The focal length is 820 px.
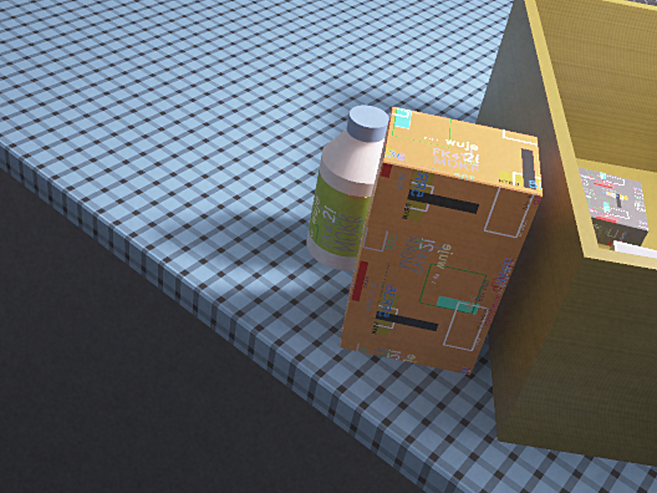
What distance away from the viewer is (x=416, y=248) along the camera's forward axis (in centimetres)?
52.4

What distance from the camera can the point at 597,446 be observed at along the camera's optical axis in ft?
1.795

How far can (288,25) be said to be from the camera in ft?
3.170

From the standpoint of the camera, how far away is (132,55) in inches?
33.88

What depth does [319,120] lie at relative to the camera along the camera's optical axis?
821 millimetres

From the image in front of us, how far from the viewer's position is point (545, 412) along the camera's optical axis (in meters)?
0.529

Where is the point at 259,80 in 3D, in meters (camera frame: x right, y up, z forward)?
(-0.073, 0.176, 0.862)

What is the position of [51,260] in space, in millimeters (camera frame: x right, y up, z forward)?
(-654, -33, 1941)

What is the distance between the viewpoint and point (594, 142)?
0.821m

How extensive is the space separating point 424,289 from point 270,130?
31.1cm

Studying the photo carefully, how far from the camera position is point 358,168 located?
59.9 cm

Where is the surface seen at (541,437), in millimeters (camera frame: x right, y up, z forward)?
(143, -128, 546)

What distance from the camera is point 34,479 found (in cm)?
151.6

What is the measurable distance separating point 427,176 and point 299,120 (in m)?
0.350
